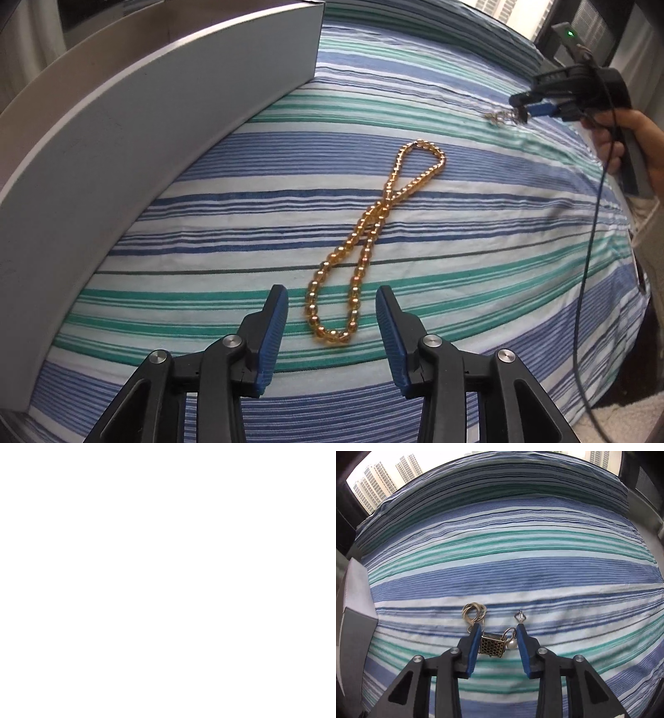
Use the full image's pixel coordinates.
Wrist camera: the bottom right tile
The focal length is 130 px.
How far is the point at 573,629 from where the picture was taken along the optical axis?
12.1 centimetres

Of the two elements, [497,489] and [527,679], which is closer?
[527,679]

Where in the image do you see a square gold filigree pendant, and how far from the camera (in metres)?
[492,646], 0.117 metres

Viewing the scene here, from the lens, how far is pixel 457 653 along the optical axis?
7.2 centimetres

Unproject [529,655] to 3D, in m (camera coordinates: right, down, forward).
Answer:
(0.020, 0.042, 0.074)

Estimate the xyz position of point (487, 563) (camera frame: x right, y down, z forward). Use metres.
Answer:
(-0.015, -0.040, 0.168)

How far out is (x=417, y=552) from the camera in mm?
205

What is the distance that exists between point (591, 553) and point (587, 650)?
0.466ft

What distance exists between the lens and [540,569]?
15.4cm

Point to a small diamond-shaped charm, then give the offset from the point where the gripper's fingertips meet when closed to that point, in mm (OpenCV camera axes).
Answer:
(520, 616), offset (23, -9, 7)

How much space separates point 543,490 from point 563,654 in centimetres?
35.1

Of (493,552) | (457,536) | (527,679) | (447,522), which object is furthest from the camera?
(447,522)

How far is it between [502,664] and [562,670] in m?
0.074

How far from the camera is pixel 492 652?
0.387 feet

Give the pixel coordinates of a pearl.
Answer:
[512,644]

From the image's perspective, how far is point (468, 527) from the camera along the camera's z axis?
204 millimetres

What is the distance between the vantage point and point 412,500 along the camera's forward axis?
0.228 m

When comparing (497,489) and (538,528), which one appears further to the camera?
(497,489)

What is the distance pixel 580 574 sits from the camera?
0.468 ft

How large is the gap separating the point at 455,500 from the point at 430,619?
303mm
